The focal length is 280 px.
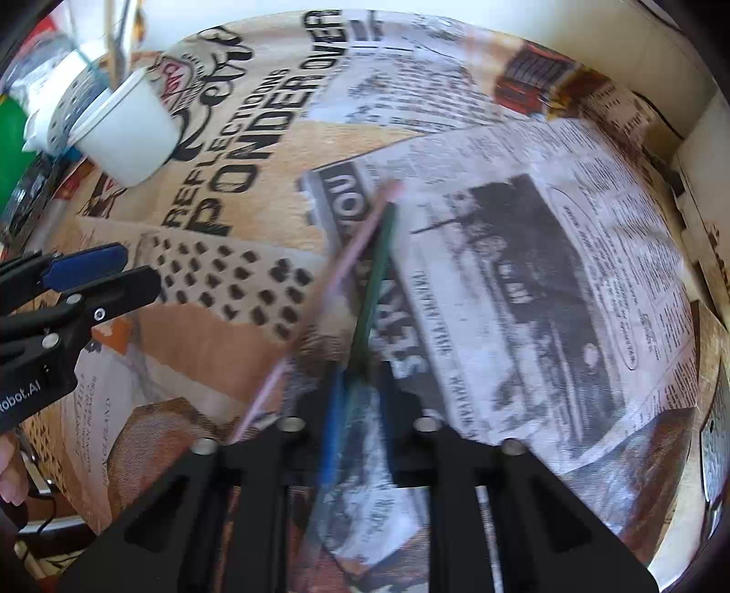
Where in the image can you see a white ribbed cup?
(133,136)

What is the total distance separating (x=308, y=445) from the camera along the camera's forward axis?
2.78 inches

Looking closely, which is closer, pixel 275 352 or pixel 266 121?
pixel 275 352

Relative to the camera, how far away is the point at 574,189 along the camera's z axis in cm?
14.7

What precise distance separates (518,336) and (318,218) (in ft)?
0.41

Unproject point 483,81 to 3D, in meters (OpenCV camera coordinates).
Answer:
(0.122, -0.213, 0.190)

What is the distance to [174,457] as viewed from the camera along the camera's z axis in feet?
0.39

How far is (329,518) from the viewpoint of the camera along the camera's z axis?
108 mm

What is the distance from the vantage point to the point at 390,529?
0.10m

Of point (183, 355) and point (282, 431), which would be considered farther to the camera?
point (183, 355)

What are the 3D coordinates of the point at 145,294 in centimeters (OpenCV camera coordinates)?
(-9.8, -0.3, 10.4)

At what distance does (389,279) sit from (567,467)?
14.6cm

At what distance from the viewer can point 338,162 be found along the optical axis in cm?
16.6

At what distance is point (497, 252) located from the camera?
0.450ft

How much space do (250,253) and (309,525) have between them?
15.1 cm

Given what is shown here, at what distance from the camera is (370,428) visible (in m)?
0.12
